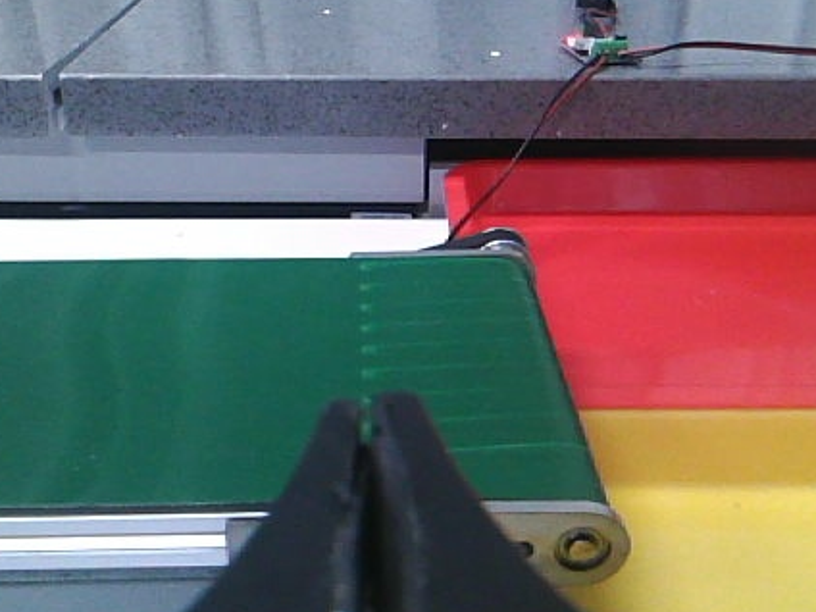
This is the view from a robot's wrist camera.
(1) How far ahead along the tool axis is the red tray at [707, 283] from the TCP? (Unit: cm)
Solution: 37.7 centimeters
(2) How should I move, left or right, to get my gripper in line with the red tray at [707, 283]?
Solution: right
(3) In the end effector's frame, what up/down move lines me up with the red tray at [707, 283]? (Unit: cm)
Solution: down 14.8 centimeters
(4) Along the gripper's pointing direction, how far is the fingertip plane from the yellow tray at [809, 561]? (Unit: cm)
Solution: 17.5 centimeters
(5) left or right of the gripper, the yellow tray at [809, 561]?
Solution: right
